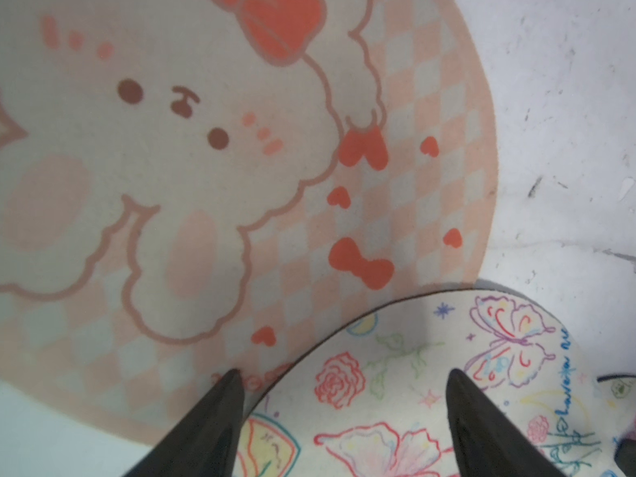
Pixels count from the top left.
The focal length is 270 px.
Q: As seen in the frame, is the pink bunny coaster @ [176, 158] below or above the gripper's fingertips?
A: In the frame, the pink bunny coaster @ [176, 158] is above the gripper's fingertips.
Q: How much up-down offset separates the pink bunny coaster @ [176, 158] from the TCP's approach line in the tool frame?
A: Go 6.9 cm up.
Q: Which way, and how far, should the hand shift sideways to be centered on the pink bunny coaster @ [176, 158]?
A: 5.1 cm left or so.
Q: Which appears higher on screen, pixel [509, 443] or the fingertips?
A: In the picture, the fingertips appear higher than pixel [509, 443].
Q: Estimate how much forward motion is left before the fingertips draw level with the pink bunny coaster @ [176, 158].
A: Approx. 1.8 cm.
